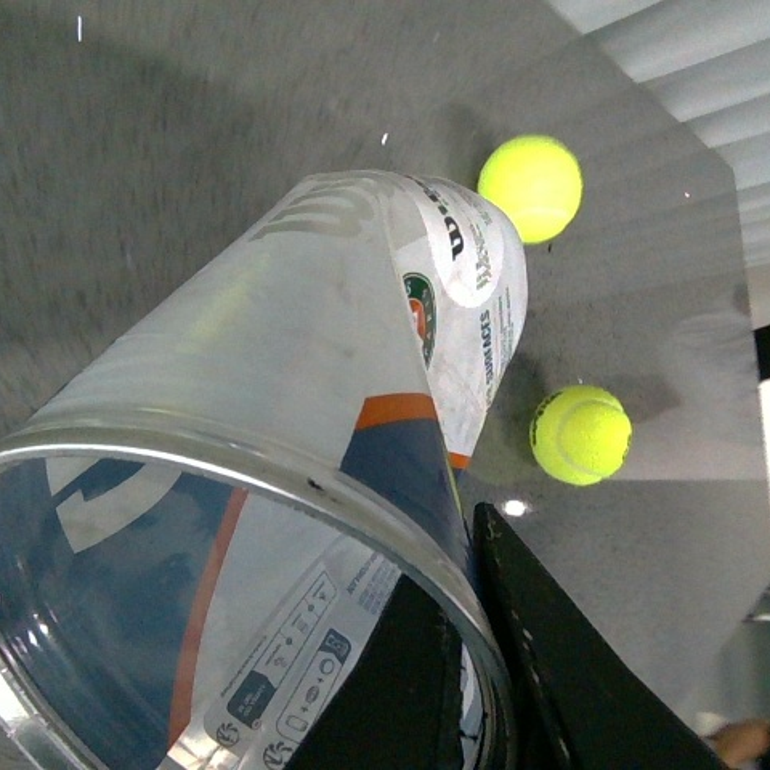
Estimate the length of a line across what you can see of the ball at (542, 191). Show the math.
True span ~ 6.4 cm
Opposite edges: (501, 146), (568, 220)
Span in the image = sqrt((568 - 501)**2 + (220 - 146)**2) = 100 px
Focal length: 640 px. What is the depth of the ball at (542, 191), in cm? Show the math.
Distance = focal length * true span / span in the image = 640 * 6.4 / 100 = 41.0 cm
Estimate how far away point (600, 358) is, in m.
0.569
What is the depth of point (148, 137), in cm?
25.3
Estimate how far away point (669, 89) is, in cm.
73.9
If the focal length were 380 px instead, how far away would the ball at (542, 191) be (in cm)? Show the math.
Distance = focal length * true span / span in the image = 380 * 6.4 / 100 = 24.3 cm
